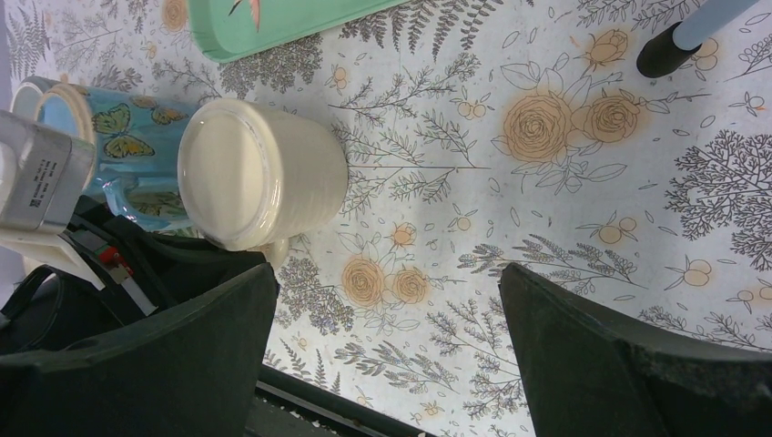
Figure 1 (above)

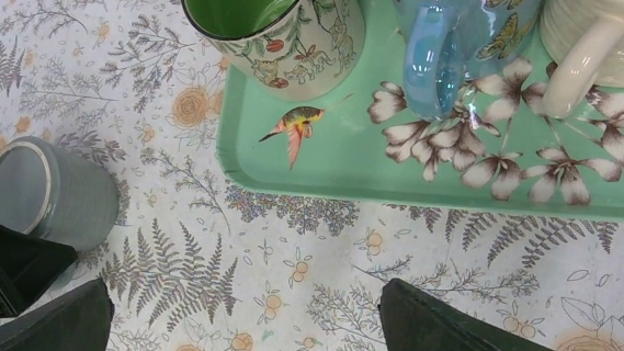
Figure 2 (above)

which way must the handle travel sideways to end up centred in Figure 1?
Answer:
Right.
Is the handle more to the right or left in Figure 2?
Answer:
Right.
